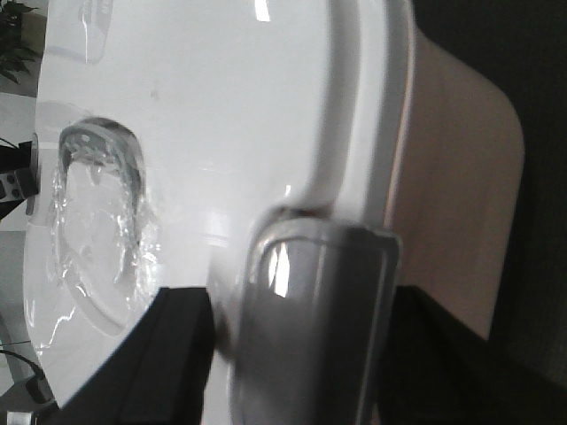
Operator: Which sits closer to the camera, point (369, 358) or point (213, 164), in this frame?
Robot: point (369, 358)
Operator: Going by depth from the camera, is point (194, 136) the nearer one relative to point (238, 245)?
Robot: No
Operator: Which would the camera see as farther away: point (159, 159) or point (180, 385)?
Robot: point (159, 159)
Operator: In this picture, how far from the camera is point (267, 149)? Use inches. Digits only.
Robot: 5.0
